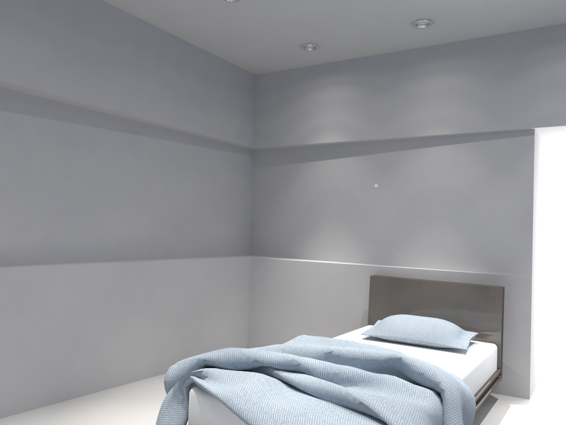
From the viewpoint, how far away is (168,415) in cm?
238

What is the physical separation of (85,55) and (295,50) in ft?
5.82

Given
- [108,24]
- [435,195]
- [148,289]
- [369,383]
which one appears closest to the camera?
[369,383]

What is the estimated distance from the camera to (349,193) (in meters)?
4.49

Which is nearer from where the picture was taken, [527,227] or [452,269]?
[527,227]

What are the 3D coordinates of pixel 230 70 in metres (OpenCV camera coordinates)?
(-0.50, -1.35, 4.67)

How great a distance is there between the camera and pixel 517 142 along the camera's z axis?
12.2ft

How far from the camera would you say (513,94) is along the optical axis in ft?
12.2

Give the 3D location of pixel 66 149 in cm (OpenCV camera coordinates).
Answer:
(-150, -43, 338)

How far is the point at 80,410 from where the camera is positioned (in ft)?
10.2

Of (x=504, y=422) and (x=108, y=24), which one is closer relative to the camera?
(x=504, y=422)

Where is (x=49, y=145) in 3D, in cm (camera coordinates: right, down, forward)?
(-156, -45, 328)

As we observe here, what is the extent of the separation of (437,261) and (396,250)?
0.36 meters

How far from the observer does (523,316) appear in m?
3.64

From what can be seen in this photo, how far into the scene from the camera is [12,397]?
2.99 meters

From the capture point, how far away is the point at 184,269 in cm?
408

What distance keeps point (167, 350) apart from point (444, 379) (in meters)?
2.41

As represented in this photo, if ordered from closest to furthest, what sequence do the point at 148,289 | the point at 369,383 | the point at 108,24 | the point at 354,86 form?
the point at 369,383
the point at 108,24
the point at 148,289
the point at 354,86

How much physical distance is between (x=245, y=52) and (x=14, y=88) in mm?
1997

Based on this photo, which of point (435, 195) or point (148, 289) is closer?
point (148, 289)

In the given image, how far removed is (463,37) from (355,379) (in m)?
2.90

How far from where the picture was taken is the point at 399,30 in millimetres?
3794

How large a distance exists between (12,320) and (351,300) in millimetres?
2582
